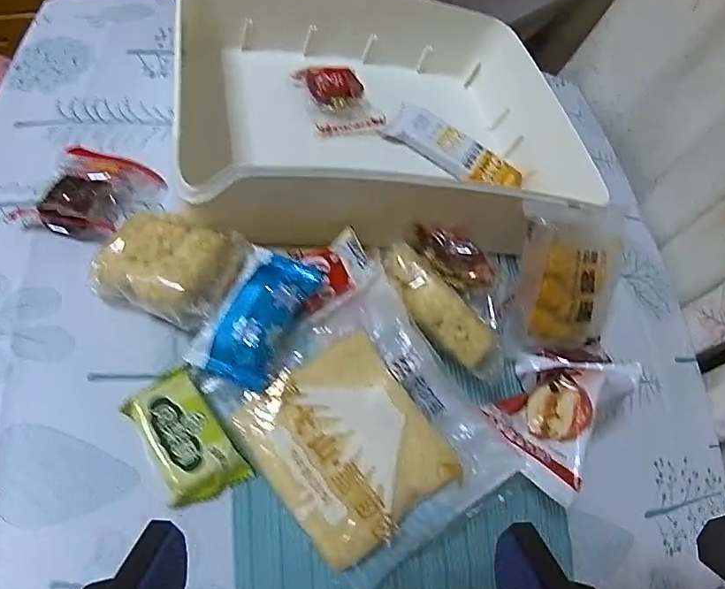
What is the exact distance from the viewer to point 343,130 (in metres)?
0.46

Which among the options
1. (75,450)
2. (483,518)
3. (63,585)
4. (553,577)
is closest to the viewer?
(553,577)

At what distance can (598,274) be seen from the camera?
385 mm

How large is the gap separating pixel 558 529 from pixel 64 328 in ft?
1.17

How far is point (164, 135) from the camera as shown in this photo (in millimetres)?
399

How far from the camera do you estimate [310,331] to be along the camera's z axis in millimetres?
317

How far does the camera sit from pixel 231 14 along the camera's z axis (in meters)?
0.44

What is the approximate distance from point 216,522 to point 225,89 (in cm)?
35.2

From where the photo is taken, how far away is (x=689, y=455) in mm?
425

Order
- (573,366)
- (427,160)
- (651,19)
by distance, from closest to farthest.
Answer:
1. (573,366)
2. (427,160)
3. (651,19)

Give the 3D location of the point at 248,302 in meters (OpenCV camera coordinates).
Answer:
(-0.064, 0.004, 0.300)

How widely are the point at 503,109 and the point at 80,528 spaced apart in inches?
20.03

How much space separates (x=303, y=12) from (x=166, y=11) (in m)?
0.15

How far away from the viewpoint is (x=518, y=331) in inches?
15.10

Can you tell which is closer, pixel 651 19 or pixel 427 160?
pixel 427 160

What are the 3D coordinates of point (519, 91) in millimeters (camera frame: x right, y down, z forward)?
(153, -203, 494)

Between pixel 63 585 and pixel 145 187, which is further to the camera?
pixel 145 187

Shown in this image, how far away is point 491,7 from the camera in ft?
2.53

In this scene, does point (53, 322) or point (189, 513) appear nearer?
point (189, 513)

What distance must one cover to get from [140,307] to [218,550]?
0.16m

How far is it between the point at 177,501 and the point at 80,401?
0.08 metres

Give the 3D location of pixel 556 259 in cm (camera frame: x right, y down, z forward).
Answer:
(13.7, -2.8, 37.1)

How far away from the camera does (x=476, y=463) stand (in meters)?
0.31
